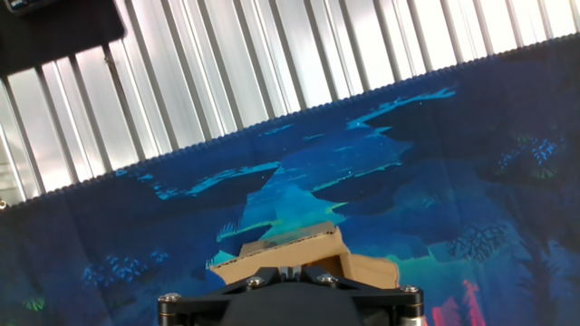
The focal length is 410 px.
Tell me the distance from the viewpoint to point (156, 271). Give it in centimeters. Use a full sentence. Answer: The camera sees point (156, 271) at a depth of 48.7 cm.
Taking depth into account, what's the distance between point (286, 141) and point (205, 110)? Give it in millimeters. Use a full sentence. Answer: A string stretched from point (286, 141) to point (205, 110) would measure 104 mm.
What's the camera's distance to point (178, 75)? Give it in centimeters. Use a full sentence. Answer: The camera sees point (178, 75) at a depth of 48.1 cm.
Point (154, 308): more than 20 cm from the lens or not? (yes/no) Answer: Yes
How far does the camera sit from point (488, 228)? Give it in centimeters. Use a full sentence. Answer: Point (488, 228) sits 51.5 cm from the camera.
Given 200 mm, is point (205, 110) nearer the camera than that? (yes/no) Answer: No
